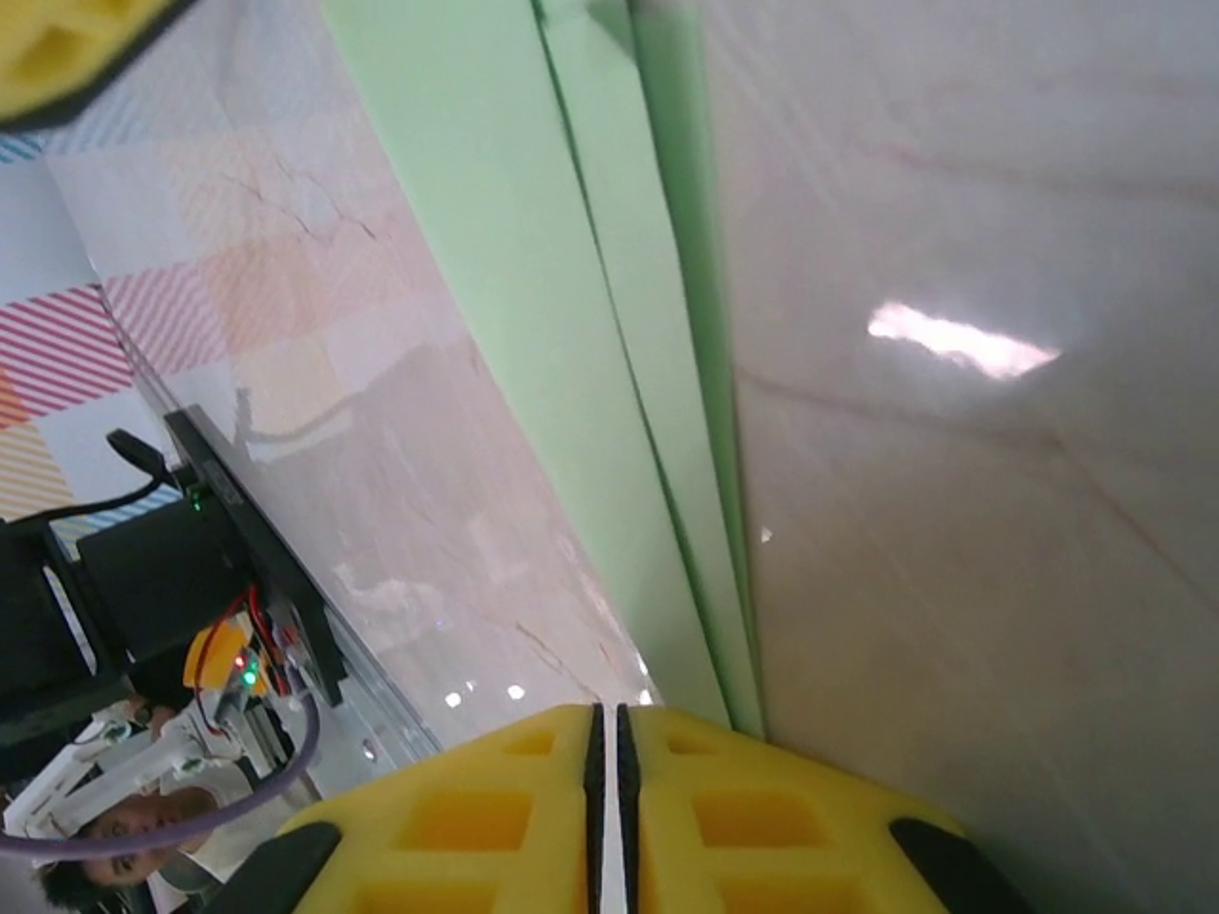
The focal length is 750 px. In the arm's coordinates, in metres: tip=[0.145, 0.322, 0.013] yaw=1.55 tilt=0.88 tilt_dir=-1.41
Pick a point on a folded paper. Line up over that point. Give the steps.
Folded paper: pixel (553, 286)
Going straight down, the gripper lands at: (659, 706)
Offset right in the picture ≈ -0.012 m
Offset up in the picture ≈ 0.055 m
Picture right, in the arm's axes = (cos(yaw), sin(yaw)) = (cos(1.55), sin(1.55)) = (0.021, 1.000)
Picture up, in the arm's axes = (-sin(yaw), cos(yaw)) = (-1.000, 0.021)
Move = offset right × picture right + offset up × picture up = -0.012 × (0.021, 1.000) + 0.055 × (-1.000, 0.021) = (-0.055, -0.011) m
Goal = tip + move = (0.145, 0.322) + (-0.055, -0.011) = (0.090, 0.311) m
Distance to move = √((-0.055)² + (-0.011)²) = 0.056 m
Already lined up (within 0.02 m)? 0.056 ≥ 0.02, so no
